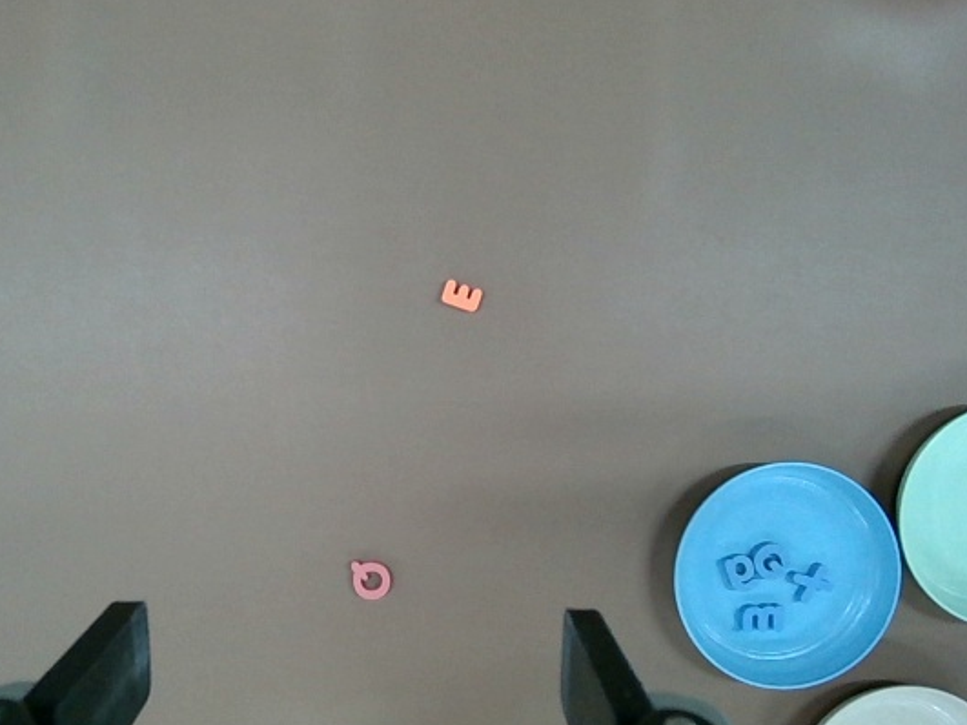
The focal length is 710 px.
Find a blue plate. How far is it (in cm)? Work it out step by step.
Pixel: (789, 560)
Edge pixels: (674, 575), (900, 575)
Size in the image = 900 − 674 = 226 px
True size ≈ 19.6 cm
Distance = focal length × true size / size in the image = 710 × 19.6 / 226 = 61.6 cm
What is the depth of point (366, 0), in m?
0.60
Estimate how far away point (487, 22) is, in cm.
60.8
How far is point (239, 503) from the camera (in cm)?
61.7
